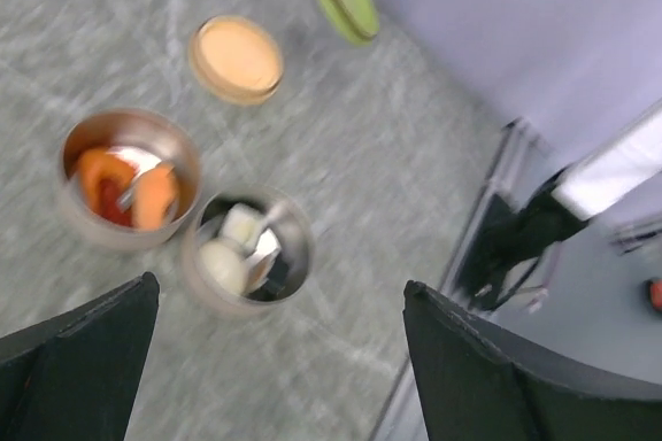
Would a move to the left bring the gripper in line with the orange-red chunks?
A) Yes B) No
A
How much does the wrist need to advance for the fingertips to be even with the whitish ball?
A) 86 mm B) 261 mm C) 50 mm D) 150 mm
D
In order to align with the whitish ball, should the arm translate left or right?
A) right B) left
B
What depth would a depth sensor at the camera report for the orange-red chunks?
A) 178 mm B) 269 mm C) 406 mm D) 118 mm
C
